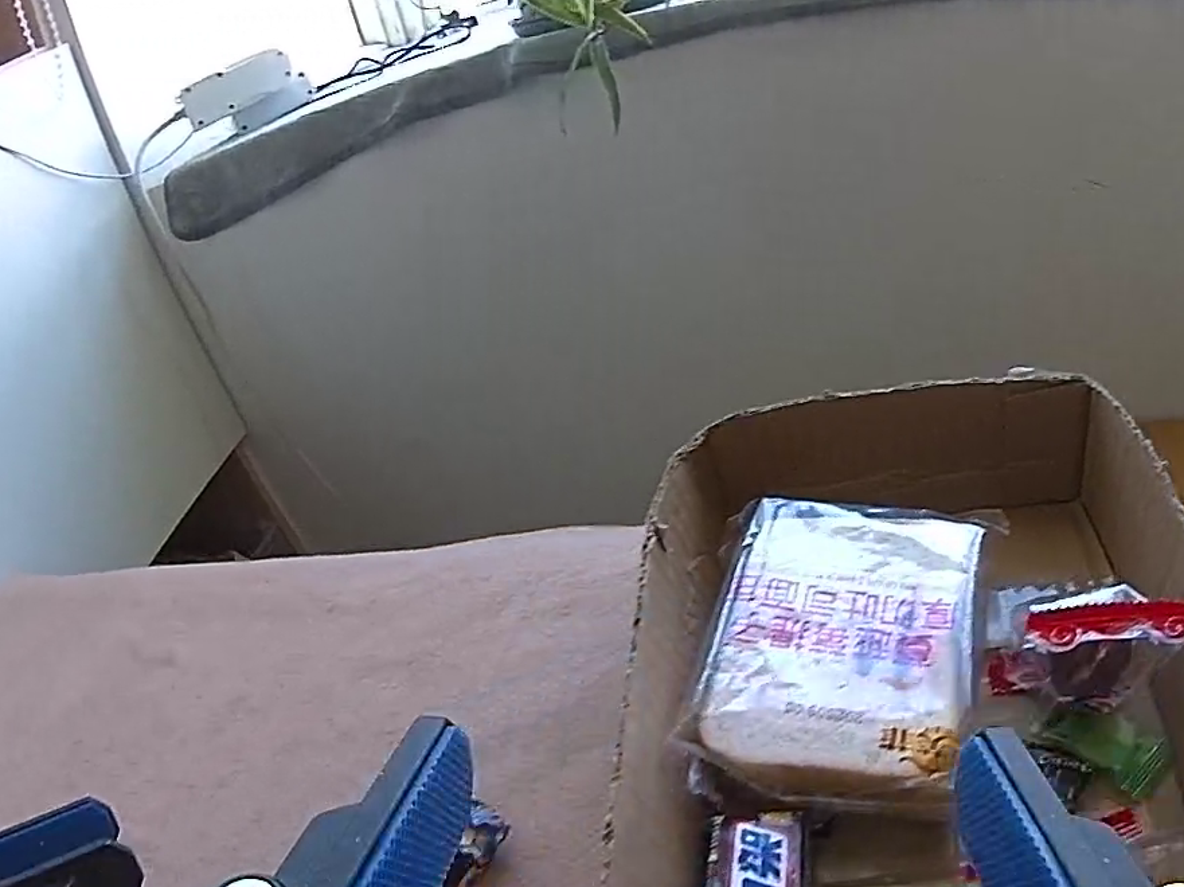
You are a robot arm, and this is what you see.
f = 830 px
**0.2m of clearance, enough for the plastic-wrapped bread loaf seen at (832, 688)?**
yes

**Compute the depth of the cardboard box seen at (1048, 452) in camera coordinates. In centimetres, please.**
31.7cm

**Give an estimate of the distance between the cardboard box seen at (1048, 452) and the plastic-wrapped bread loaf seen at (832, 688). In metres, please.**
0.150m

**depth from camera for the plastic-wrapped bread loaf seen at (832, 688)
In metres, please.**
0.240m

